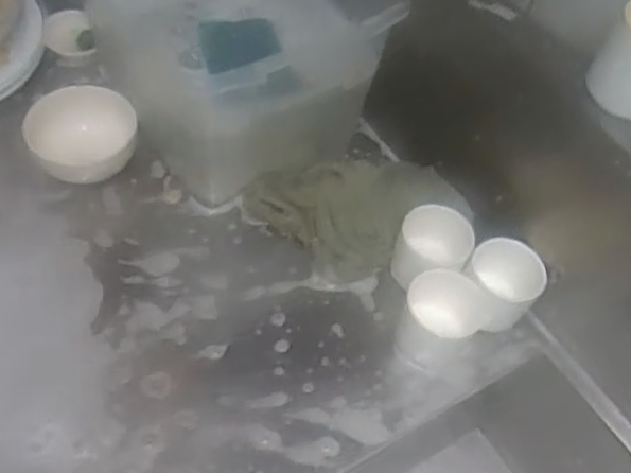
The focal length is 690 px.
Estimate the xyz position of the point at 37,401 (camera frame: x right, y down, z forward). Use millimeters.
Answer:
(-232, 138, 568)

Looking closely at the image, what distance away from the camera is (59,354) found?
0.598 meters

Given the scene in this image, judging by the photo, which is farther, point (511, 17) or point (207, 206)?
point (207, 206)

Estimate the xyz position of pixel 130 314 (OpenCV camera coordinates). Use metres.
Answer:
(-0.170, 0.072, 0.631)

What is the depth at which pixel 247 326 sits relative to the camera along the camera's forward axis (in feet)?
2.073

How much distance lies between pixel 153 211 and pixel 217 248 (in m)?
0.084

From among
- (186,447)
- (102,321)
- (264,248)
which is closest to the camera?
(186,447)

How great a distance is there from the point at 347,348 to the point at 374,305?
0.183ft

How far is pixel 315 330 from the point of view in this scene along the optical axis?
2.090 ft

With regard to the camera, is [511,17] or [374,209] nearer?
[511,17]

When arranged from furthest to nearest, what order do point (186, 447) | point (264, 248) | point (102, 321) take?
point (264, 248) > point (102, 321) > point (186, 447)

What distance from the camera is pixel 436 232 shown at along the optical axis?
2.176 feet

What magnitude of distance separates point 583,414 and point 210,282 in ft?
1.226

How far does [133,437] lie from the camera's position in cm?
56.1

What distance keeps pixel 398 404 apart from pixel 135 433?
0.732 ft

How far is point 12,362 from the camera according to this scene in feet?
1.925

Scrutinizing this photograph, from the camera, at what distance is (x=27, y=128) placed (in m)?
0.672

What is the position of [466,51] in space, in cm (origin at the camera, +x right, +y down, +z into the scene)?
(14.1, -17.4, 65.7)

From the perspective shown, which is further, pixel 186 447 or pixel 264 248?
pixel 264 248

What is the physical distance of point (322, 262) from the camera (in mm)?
672

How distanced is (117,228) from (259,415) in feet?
0.798

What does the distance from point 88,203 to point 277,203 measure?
19.8cm

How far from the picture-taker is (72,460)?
21.46 inches
